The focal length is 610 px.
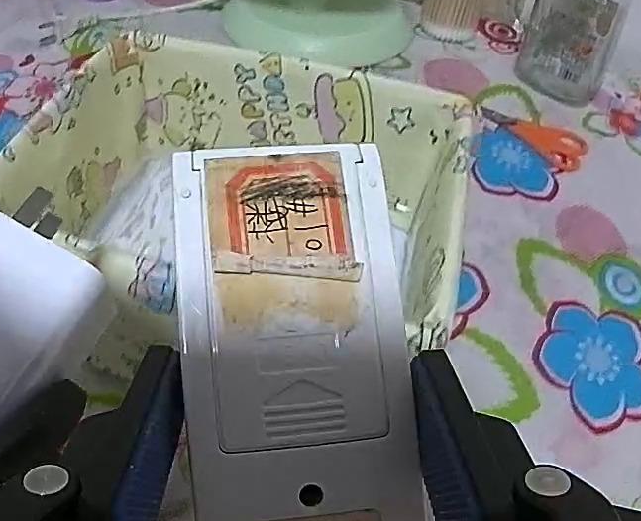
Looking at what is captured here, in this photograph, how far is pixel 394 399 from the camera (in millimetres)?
113

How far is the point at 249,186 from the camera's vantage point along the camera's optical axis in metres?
0.119

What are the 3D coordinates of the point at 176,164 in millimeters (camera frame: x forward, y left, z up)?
(119, 29, 19)

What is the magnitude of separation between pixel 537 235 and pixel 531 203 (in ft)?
0.094

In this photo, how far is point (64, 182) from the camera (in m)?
0.283

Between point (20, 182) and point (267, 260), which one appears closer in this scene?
point (267, 260)

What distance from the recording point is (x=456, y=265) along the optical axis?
0.222 m

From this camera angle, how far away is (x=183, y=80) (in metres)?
0.320

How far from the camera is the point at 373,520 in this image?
10.6 cm

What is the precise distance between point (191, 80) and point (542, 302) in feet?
0.774

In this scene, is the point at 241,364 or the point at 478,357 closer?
the point at 241,364

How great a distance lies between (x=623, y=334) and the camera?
1.080 feet

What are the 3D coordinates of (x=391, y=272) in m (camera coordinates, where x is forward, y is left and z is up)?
(0.119, -0.014, -0.002)

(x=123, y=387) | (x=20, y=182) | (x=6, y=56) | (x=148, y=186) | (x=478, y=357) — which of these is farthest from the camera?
(x=6, y=56)

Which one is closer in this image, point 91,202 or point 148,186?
point 91,202

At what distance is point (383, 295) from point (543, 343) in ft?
0.774

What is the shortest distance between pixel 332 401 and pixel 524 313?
0.250 meters

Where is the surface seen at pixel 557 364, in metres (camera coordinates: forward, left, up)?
(0.312, -0.129, -0.058)

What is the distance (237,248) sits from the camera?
0.381 feet

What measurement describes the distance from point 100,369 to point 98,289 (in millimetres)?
158

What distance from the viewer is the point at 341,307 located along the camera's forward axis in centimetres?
11.6

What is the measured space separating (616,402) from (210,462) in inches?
10.50

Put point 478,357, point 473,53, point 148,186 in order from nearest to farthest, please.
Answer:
point 478,357 → point 148,186 → point 473,53
